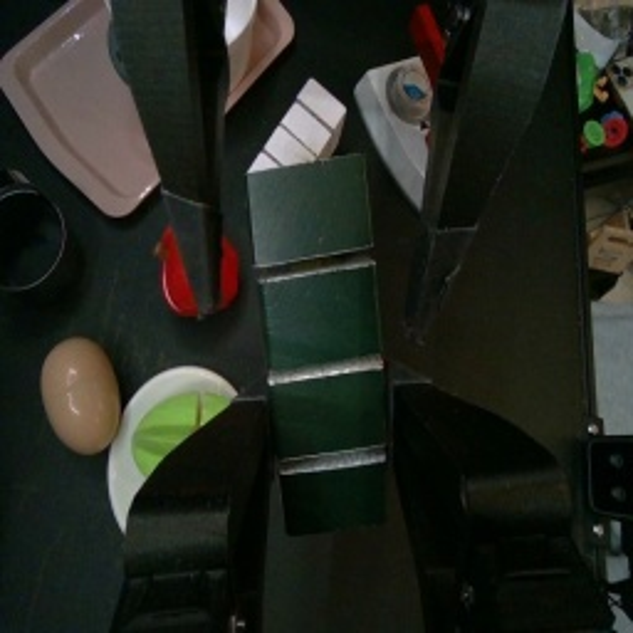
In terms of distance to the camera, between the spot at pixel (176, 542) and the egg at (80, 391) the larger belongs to the egg at (80, 391).
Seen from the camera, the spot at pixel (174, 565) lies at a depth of 6.9 cm.
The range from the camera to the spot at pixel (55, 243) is 33.9 cm.
